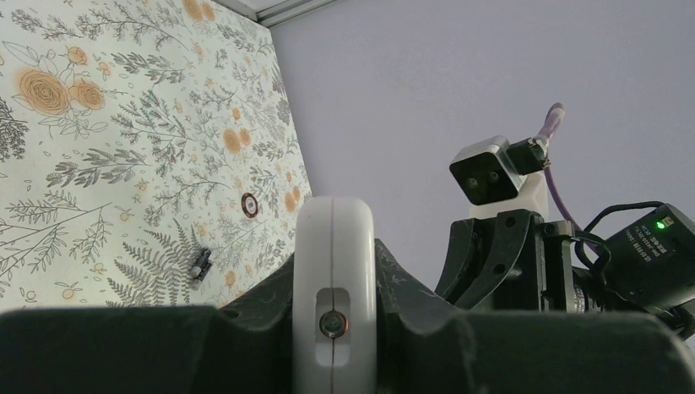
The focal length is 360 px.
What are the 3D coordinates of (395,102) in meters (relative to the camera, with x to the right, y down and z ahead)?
(0.099, -0.194, 0.750)

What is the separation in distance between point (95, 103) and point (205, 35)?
0.828ft

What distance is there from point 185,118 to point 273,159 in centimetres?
21.5

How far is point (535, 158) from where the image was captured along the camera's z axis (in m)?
0.24

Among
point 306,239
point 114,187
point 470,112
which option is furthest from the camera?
point 470,112

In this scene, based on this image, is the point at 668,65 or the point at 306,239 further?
the point at 668,65

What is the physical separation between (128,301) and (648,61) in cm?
83.2

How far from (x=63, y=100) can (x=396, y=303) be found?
0.39m

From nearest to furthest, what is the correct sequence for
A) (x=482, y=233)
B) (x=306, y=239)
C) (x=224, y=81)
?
(x=306, y=239) < (x=482, y=233) < (x=224, y=81)

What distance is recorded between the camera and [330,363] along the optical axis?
2.52 inches

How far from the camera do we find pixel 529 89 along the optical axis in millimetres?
673

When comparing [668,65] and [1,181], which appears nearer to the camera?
[1,181]

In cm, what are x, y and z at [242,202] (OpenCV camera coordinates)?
(-16.1, 0.9, 55.9)

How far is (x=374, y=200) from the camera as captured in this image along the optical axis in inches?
31.48

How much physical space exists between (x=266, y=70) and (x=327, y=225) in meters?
0.71

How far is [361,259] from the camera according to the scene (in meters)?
0.07

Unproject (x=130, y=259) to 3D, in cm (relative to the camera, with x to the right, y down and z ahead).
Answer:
(-21.7, 6.3, 36.2)

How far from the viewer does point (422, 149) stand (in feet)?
2.46

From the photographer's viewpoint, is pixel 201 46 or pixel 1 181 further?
pixel 201 46

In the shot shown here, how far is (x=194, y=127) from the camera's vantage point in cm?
49.2

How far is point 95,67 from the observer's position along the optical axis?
1.209 feet

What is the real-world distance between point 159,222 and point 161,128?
0.382ft

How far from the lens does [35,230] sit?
0.29 m
